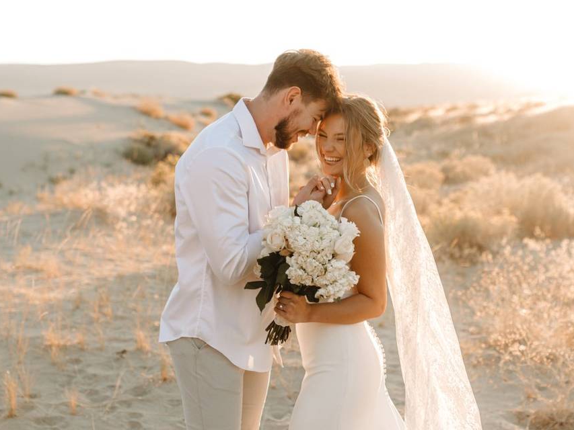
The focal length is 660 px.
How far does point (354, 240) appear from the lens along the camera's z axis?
3.06 meters

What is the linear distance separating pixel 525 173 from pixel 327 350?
1539 centimetres

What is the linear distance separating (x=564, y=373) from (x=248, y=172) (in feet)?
13.2

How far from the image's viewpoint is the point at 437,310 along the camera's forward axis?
3.58 meters

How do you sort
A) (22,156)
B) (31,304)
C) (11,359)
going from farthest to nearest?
(22,156) > (31,304) > (11,359)

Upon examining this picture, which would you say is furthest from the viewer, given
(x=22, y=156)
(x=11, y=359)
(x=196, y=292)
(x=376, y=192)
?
(x=22, y=156)

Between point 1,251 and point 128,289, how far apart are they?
245 centimetres

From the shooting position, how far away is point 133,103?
102ft

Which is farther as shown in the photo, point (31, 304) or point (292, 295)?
point (31, 304)

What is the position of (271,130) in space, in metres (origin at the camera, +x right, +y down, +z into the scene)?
(-0.07, -0.37, 2.92)

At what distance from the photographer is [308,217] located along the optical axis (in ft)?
9.03

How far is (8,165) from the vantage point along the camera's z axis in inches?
671

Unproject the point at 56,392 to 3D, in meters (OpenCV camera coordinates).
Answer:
(-1.83, 1.41, 5.24)

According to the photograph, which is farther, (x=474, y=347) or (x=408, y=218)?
(x=474, y=347)

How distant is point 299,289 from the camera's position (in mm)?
2810

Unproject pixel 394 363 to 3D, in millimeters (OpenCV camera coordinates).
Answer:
(1032, 1422, 6303)

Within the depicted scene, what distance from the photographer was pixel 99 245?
9457mm

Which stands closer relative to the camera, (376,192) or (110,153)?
(376,192)

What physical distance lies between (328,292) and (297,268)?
7.1 inches

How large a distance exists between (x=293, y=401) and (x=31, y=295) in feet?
10.6

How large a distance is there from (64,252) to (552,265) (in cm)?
624

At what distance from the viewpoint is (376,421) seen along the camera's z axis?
3257mm

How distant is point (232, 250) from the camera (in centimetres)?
260
